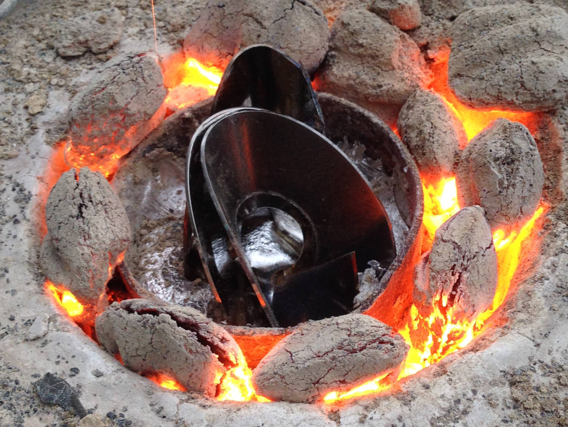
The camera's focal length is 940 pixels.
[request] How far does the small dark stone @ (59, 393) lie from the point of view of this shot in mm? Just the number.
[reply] 370
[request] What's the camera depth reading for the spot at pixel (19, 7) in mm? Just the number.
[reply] 531
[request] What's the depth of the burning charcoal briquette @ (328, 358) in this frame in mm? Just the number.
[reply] 370
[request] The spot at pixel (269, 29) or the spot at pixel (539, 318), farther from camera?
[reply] spot at pixel (269, 29)
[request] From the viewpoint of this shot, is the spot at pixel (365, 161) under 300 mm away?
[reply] no
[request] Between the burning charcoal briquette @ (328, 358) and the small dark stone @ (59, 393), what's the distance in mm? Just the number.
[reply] 107
